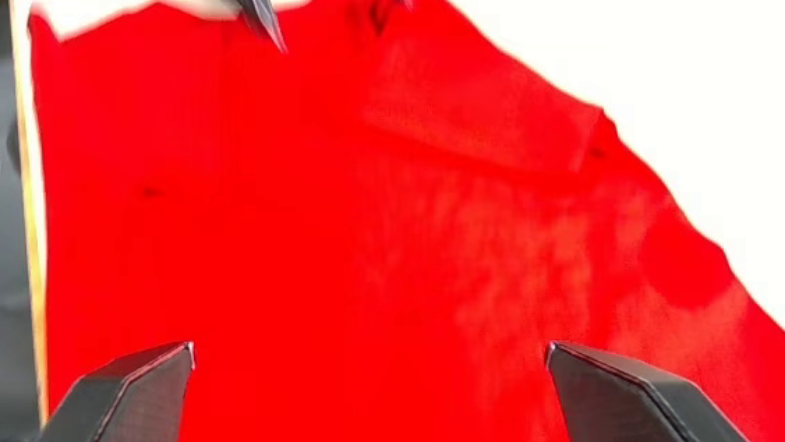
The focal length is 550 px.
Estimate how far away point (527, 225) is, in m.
0.256
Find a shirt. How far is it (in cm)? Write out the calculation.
Pixel: (388, 289)
Edges: (46, 310), (763, 310)
Size in the image = 763 - 46 = 717 px
Actual size: about 29.0 cm
Depth = focal length * actual size / size in the image = 550 * 29.0 / 717 = 22.2 cm
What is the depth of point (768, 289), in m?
0.228
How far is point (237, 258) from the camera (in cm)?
24.0
